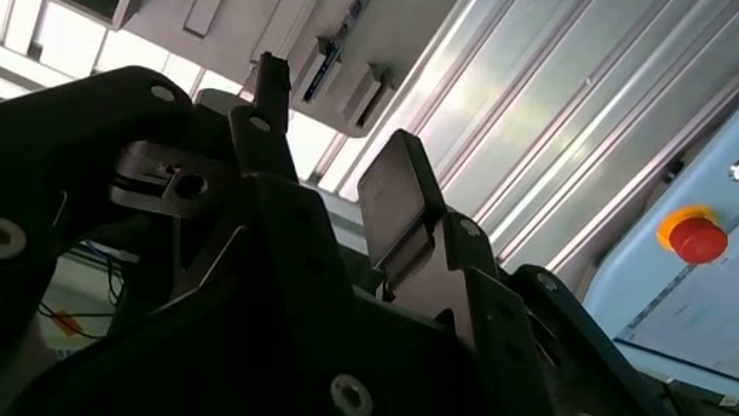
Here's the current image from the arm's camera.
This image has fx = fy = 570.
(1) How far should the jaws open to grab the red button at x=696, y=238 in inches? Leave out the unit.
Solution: 1.1
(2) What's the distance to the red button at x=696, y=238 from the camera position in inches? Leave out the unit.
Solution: 13.7
